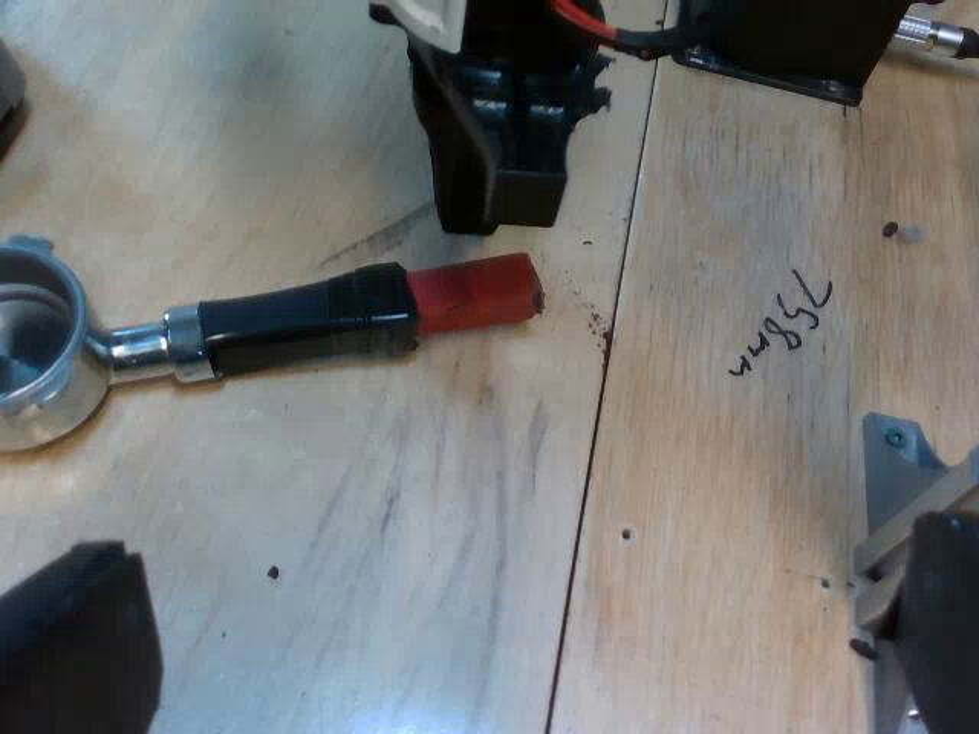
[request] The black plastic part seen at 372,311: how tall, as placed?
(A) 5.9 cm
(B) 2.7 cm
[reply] (B)
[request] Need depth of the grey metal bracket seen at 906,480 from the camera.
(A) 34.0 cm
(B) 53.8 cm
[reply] (A)
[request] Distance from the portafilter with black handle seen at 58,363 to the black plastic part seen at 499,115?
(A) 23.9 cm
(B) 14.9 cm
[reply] (B)
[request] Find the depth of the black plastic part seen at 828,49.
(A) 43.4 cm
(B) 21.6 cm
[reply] (A)
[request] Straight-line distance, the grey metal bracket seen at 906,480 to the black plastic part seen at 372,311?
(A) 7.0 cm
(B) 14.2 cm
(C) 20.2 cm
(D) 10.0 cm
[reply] (C)
